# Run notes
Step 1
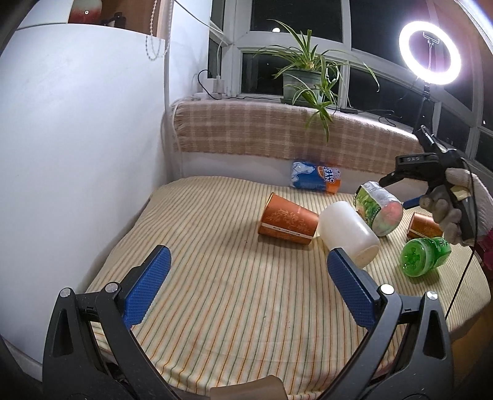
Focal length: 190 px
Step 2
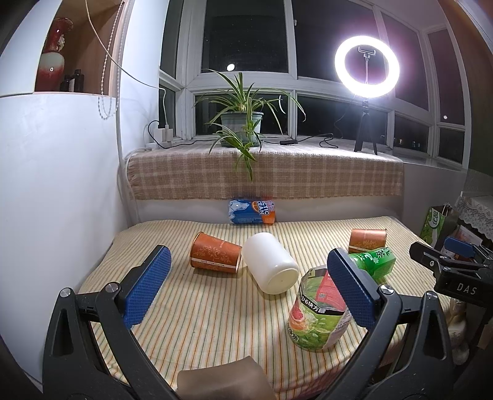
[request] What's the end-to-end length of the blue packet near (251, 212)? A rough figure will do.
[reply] 5 inches
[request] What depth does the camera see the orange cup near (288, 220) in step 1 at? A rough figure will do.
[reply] 11 inches
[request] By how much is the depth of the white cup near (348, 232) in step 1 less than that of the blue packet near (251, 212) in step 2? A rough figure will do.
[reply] 10 inches
